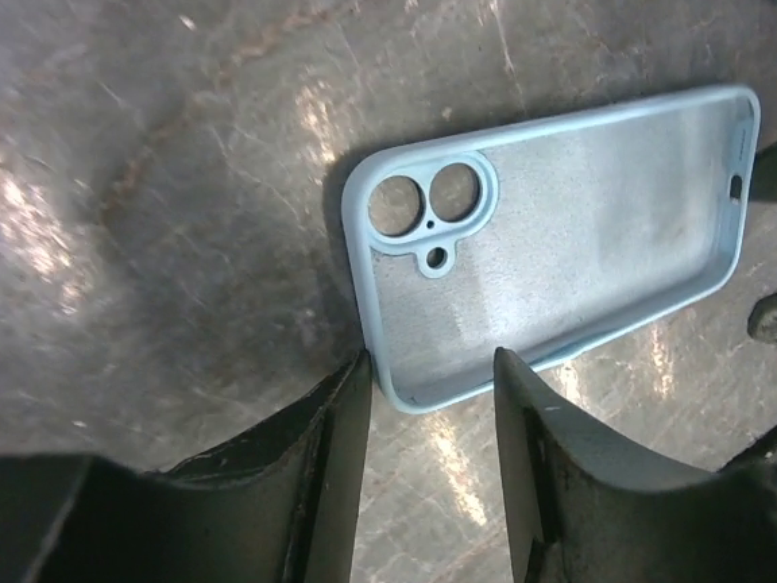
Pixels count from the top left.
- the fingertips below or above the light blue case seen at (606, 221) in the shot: below
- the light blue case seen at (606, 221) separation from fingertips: 7.8 cm
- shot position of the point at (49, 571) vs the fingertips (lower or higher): lower
